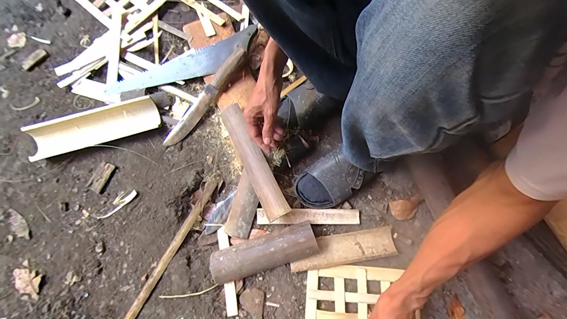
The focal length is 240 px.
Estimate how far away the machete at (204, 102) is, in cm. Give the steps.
Edge pixels: (244, 49), (169, 145)
True size ~ 30.6 cm
Apparent size = sqrt((244 - 169)**2 + (145 - 49)**2) = 122 px
Depth = focal length * true size / apparent size = 240 * 30.6 / 122 = 60.2 cm
